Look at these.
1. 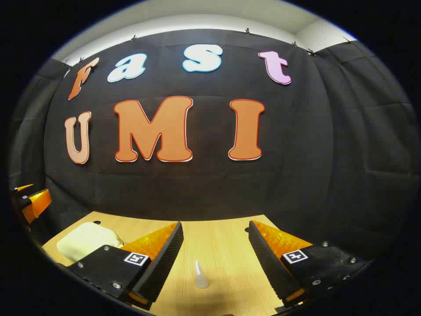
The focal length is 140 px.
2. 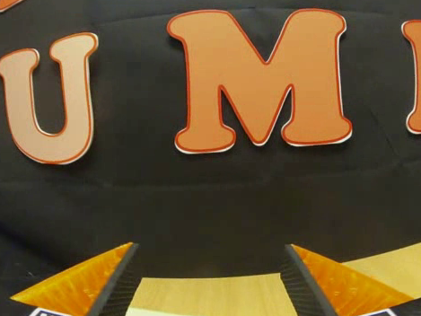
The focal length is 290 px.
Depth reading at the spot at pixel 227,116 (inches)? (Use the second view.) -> About 23.2 inches from the camera.
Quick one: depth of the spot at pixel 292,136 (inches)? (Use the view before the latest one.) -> The depth is 24.9 inches.
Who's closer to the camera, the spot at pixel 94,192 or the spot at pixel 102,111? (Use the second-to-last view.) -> The spot at pixel 102,111, it seems.
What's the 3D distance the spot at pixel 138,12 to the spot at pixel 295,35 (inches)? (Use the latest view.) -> Best guess: 13.9 inches.
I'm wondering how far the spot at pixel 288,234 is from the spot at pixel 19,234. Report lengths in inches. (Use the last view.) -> 27.5 inches or so.
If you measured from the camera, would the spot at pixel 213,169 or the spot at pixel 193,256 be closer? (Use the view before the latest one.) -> The spot at pixel 193,256 is nearer.
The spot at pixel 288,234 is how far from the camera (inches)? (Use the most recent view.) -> Close to 25.4 inches.
